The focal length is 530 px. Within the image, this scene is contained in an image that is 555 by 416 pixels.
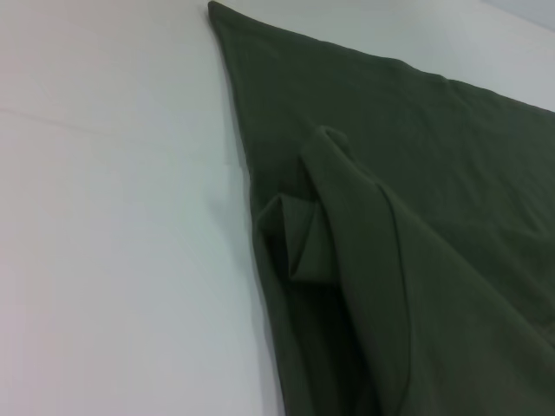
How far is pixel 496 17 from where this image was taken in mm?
832

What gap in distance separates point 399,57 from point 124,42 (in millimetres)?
293

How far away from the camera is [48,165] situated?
25.2 centimetres

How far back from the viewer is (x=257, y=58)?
0.41m

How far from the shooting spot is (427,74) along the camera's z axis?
1.740ft

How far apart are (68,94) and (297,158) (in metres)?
0.14

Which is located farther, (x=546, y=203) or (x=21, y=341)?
(x=546, y=203)

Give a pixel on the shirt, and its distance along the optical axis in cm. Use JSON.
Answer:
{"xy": [434, 173], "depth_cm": 39.0}

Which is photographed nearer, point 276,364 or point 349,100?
point 276,364

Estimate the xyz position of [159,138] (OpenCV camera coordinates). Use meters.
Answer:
(-0.063, -0.042, 0.299)

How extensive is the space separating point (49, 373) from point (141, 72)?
8.45 inches

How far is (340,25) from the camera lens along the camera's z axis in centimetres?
54.1

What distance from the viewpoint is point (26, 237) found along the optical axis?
0.718 feet

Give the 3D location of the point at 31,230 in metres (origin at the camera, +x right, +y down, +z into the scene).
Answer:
(-0.100, 0.008, 0.222)

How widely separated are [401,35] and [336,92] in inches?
8.41

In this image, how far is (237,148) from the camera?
32.0cm

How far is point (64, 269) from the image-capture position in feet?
0.70

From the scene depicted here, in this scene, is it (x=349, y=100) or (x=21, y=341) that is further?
(x=349, y=100)
